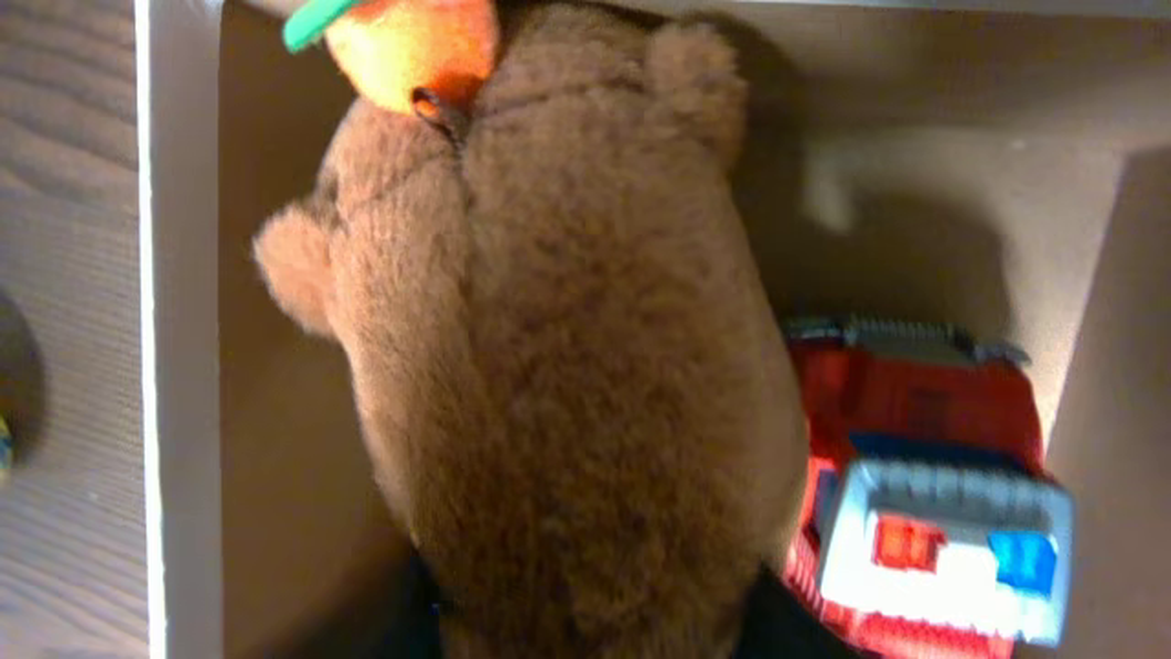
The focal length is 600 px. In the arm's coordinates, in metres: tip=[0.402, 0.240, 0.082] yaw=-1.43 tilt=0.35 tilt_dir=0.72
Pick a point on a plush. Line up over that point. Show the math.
Plush: pixel (509, 253)
Going straight down, the gripper lands at: (578, 545)
Error right in the picture: about -0.006 m
Error up in the picture: about 0.046 m
Picture right, in the arm's axes = (cos(yaw), sin(yaw)) = (cos(-1.43), sin(-1.43)) = (0.140, -0.990)
Picture up, in the arm's axes = (-sin(yaw), cos(yaw)) = (0.990, 0.140)
Move = error right * picture right + error up * picture up = -0.006 * (0.140, -0.990) + 0.046 * (0.990, 0.140) = (0.045, 0.012) m
Goal = tip + move = (0.402, 0.240) + (0.045, 0.012) = (0.447, 0.252) m
Length of the move = sqrt(0.045^2 + 0.012^2) = 0.047 m
Lined up before the move (within 0.02 m)? 0.047 >= 0.02, so no
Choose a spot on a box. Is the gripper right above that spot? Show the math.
Box: pixel (954, 174)
Going straight down, the gripper lands at: (578, 545)
Error right in the picture: about 0.081 m
Error up in the picture: about 0.066 m
Picture right, in the arm's axes = (cos(yaw), sin(yaw)) = (cos(-1.43), sin(-1.43)) = (0.140, -0.990)
Picture up, in the arm's axes = (-sin(yaw), cos(yaw)) = (0.990, 0.140)
Move = error right * picture right + error up * picture up = 0.081 * (0.140, -0.990) + 0.066 * (0.990, 0.140) = (0.077, -0.071) m
Goal = tip + move = (0.402, 0.240) + (0.077, -0.071) = (0.479, 0.169) m
Length of the move = sqrt(0.077^2 + (-0.071)^2) = 0.105 m
Lined up (within 0.02 m)? 0.105 >= 0.02, so no
